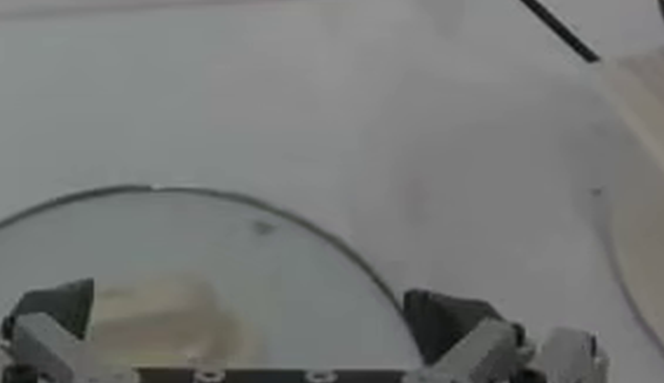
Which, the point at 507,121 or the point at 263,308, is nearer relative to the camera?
the point at 263,308

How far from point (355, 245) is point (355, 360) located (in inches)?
3.21

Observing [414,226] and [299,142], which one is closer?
[414,226]

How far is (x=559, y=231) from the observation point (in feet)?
1.505

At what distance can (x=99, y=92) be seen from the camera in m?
0.532

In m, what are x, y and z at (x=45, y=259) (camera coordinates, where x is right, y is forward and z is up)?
(-0.155, 0.405, -0.037)

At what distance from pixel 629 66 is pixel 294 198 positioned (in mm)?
198

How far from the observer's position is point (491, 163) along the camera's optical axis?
1.641 ft

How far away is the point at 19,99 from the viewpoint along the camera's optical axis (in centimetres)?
52.2

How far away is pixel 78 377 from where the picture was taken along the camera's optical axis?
0.499 ft

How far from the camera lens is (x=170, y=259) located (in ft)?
1.350

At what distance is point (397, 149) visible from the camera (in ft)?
1.663

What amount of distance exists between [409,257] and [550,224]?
86 mm

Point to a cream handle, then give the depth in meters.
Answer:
(141, 308), 0.312 meters

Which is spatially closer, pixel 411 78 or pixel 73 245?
pixel 73 245

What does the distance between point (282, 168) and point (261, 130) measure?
0.039m

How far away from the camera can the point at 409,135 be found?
1.700ft

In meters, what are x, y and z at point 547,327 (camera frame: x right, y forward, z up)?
(0.103, 0.408, -0.065)
